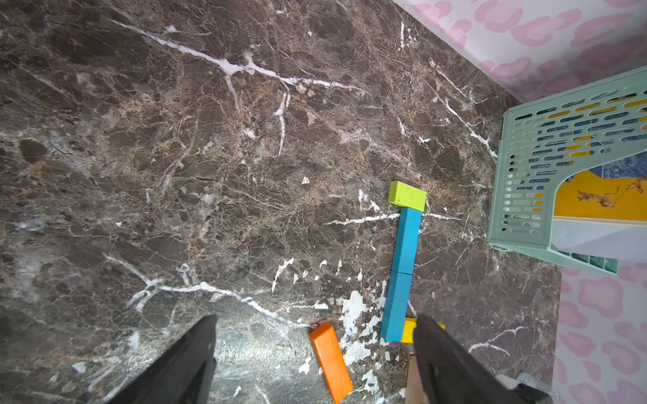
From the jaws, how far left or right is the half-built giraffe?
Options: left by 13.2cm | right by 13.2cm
right by 13.2cm
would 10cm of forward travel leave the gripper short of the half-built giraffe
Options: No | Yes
Yes
